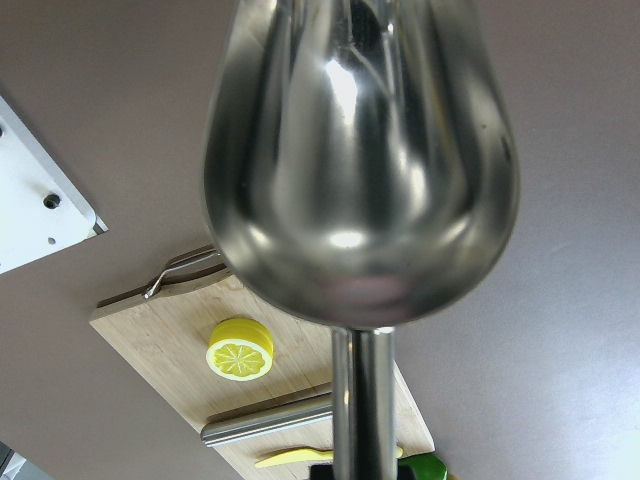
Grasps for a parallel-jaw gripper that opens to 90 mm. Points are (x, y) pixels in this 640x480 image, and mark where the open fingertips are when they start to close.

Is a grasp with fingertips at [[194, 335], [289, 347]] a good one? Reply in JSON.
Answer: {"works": true}

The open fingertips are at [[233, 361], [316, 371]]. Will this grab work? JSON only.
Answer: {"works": false, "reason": "finger_hits_object"}

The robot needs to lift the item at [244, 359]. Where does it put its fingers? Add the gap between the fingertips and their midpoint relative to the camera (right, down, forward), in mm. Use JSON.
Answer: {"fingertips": [[198, 339], [284, 352]], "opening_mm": 81, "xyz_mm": [-74, 100, 430]}

